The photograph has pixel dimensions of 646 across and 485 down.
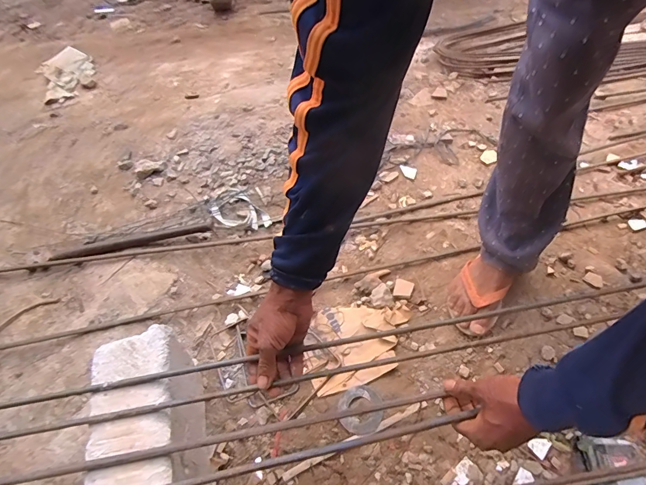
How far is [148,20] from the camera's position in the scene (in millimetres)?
1578

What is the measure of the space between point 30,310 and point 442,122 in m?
1.10

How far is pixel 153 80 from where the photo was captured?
4.276 feet

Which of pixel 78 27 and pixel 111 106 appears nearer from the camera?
pixel 111 106

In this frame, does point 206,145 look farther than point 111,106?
No

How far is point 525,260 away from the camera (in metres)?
0.66

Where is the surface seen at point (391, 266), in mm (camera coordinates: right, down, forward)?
(147, 50, 799)

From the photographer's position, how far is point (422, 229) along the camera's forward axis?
848 mm

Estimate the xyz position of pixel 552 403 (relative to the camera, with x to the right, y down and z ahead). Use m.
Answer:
(0.212, 0.149, 0.340)

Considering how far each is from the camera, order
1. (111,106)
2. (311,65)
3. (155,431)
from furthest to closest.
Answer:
(111,106) > (155,431) > (311,65)

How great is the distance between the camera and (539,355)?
2.157ft

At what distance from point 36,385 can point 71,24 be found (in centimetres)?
149.6

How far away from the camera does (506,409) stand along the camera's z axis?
38.3cm

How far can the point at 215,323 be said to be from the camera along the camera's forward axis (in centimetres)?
76.3

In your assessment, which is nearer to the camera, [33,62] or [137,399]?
[137,399]

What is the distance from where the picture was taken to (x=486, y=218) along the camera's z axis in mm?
699

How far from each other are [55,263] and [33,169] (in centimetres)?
36.5

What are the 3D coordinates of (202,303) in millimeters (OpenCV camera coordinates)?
(-241, 121, 770)

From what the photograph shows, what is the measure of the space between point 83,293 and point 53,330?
8.5 cm

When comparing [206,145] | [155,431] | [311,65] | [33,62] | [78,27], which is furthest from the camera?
[78,27]

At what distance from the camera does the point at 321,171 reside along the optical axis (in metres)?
0.36

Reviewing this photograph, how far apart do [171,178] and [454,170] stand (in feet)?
2.42

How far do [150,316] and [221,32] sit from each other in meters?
1.22
